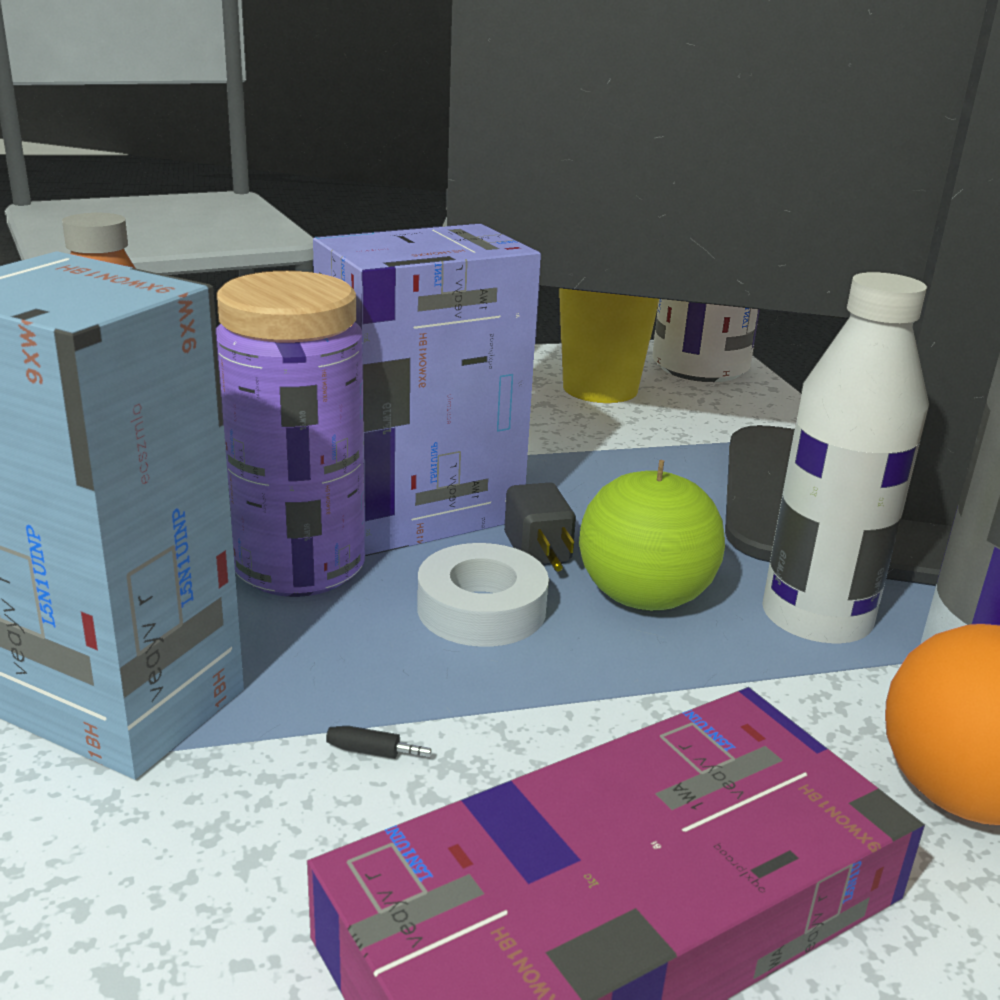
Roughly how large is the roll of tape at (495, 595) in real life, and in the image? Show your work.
Real span ≈ 5.9 cm
Opposite edges: (418, 595), (546, 595)
Span in the image = 546 - 418 = 128 px
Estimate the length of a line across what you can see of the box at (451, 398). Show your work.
Real span ≈ 16.1 cm
Opposite edges: (421, 229), (475, 530)
Span in the image = √((475 - 421)² + (530 - 229)²) = 306 px
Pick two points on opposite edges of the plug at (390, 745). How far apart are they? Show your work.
Real span ≈ 4.2 cm
Opposite edges: (326, 734), (431, 752)
Span in the image = √((431 - 326)² + (752 - 734)²) = 107 px
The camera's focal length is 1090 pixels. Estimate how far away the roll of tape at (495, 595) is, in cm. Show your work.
Depth = focal length × real span / span in the image = 1090 × 5.9 / 128 = 50.2 cm
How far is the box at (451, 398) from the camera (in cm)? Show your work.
Depth = focal length × real span / span in the image = 1090 × 16.1 / 306 = 57.3 cm
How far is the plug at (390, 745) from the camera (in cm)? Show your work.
Depth = focal length × real span / span in the image = 1090 × 4.2 / 107 = 42.8 cm
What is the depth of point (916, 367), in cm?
46.5
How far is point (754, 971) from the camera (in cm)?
33.9
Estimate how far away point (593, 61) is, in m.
0.56
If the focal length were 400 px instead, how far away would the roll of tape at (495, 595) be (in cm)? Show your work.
Depth = focal length × real span / span in the image = 400 × 5.9 / 128 = 18.4 cm
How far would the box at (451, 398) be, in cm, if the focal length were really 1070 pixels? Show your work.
Depth = focal length × real span / span in the image = 1070 × 16.1 / 306 = 56.3 cm
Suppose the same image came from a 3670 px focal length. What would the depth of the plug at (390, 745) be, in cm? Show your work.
Depth = focal length × real span / span in the image = 3670 × 4.2 / 107 = 144.1 cm
